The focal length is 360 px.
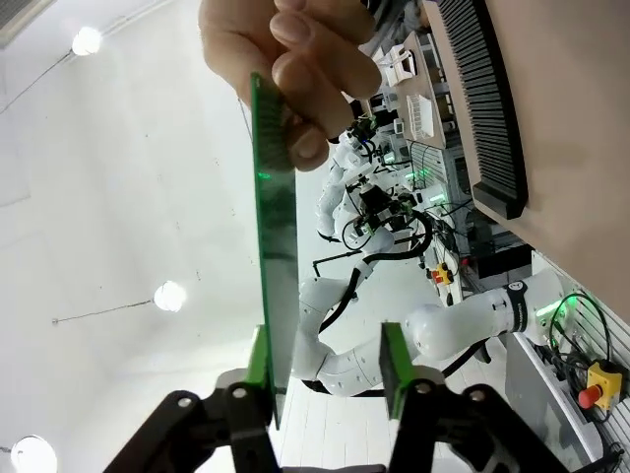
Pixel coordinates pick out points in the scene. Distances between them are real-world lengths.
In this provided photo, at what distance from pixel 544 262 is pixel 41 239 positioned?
17.756ft

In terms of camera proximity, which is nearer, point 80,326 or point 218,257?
point 80,326

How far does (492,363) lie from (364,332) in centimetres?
212.1

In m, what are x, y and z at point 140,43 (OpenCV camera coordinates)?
(-2.624, -2.951, 4.198)

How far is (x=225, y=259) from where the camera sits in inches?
219.50

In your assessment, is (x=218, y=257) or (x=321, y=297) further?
(x=218, y=257)

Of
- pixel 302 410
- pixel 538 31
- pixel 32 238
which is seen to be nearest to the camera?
pixel 538 31

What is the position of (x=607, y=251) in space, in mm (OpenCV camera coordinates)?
(368, 11, 340)

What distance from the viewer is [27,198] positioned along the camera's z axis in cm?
368.2

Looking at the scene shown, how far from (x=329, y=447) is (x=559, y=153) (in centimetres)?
310.9

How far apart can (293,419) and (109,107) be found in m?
4.935

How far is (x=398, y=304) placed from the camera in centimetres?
485.9

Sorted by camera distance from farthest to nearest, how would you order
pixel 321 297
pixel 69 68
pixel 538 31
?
pixel 69 68
pixel 321 297
pixel 538 31

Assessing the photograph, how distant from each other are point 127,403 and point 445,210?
4.563m

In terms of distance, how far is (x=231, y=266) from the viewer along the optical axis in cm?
562.3

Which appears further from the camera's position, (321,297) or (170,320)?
(170,320)

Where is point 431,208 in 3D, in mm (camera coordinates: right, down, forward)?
(627, -190, 1863)

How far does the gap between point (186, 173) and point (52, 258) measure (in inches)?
94.41

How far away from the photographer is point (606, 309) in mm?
530

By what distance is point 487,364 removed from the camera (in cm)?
270.1

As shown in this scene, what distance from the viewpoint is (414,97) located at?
5.799 feet

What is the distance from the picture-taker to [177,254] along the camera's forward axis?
5.410 metres

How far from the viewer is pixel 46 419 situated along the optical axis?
3.086 metres
